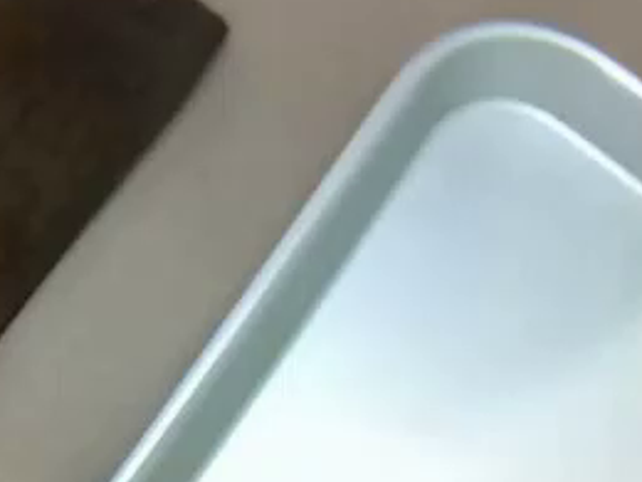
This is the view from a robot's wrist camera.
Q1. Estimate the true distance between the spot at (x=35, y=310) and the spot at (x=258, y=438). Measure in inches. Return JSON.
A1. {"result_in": 2.9}

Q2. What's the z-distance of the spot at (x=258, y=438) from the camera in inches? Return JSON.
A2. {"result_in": 9.5}

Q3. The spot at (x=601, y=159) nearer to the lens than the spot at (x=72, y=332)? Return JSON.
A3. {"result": false}

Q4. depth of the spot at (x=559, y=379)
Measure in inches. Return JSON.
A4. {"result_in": 10.4}

